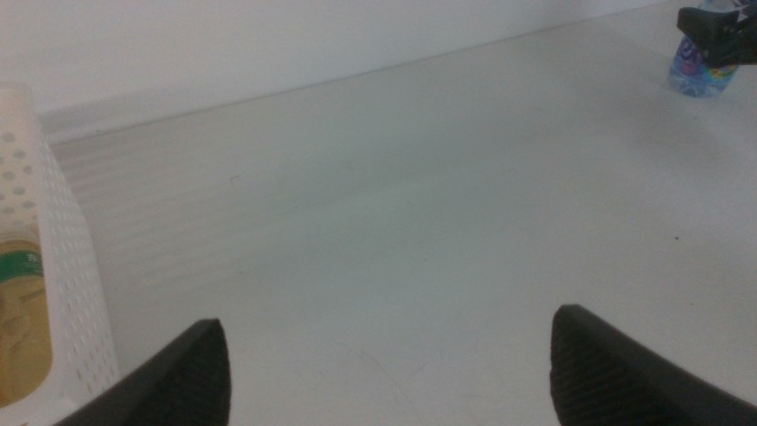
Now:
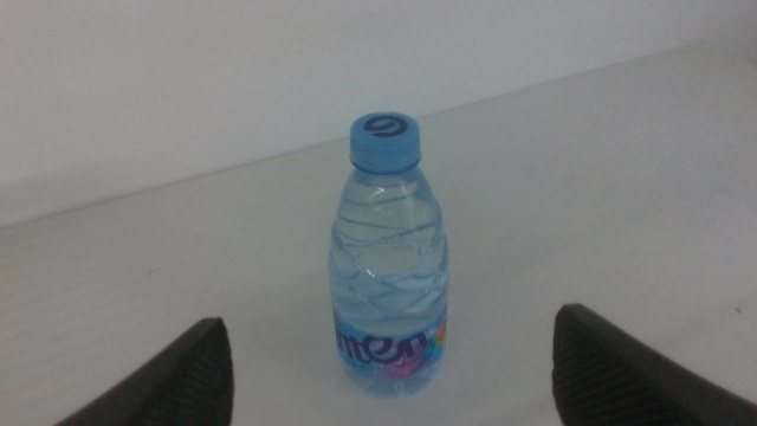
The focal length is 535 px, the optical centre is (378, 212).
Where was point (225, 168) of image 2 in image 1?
[278, 88]
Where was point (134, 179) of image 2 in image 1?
[204, 95]
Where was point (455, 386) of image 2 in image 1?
[462, 277]
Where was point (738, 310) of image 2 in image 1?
[680, 236]
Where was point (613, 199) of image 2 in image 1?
[603, 138]
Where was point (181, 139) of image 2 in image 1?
[244, 62]
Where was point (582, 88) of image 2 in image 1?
[596, 26]
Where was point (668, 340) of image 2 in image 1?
[622, 254]
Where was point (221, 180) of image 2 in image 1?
[277, 100]
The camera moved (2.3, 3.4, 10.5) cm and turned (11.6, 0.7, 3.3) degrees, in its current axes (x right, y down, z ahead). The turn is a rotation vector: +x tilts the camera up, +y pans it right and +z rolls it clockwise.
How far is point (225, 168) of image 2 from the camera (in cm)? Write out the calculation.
In image 1: (278, 88)
Lens distortion: small
Corrected for the turn = (278, 88) rotated by (-11.6, -0.7, -3.3) degrees = (270, 204)
Shift in x = 270 - 225 = 45 px
Pixels from centre = 270 - 378 = -108 px
Depth = (focal length · move right - pixels from centre · move ahead) / shift = (535 · 2.3 - (-108) · 10.5) / 45 = (1230.5 - (-1134)) / 45 = 2364.5 / 45 = 52.5 cm
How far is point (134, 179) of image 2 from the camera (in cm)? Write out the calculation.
In image 1: (204, 95)
Lens distortion: small
Corrected for the turn = (204, 95) rotated by (-11.6, -0.7, -3.3) degrees = (197, 215)
Shift in x = 197 - 134 = 63 px
Pixels from centre = 197 - 378 = -181 px
Depth = (focal length · move right - pixels from centre · move ahead) / shift = (535 · 2.3 - (-181) · 10.5) / 63 = (1230.5 - (-1900.5)) / 63 = 3131 / 63 = 49.7 cm
